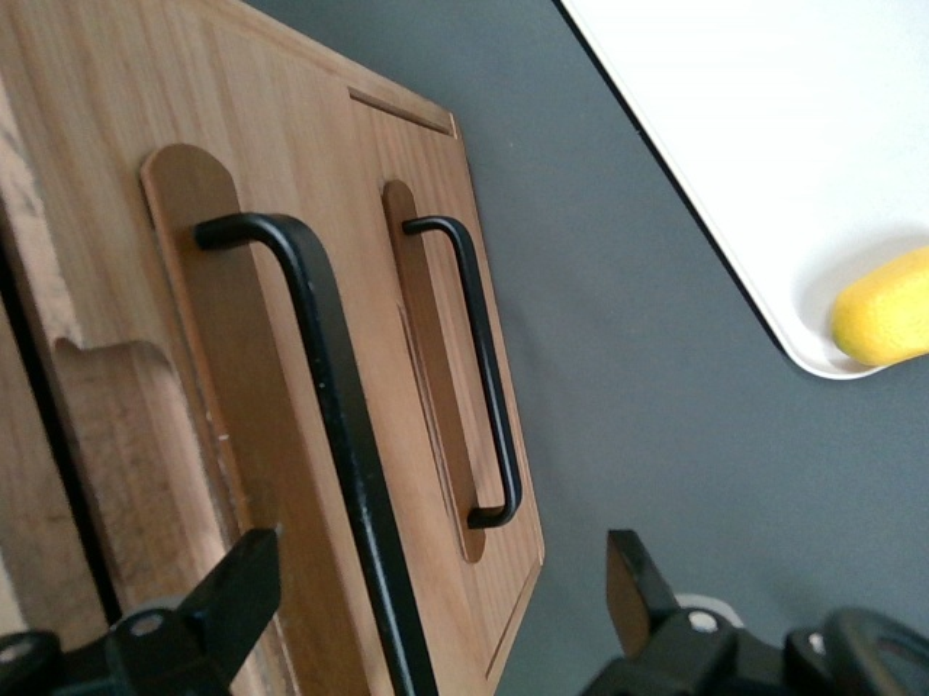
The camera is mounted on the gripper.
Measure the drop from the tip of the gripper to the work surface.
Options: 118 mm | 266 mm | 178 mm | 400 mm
266 mm
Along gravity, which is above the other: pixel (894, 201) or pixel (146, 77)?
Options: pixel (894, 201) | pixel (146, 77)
pixel (146, 77)
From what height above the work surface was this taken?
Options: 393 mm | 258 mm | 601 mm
393 mm
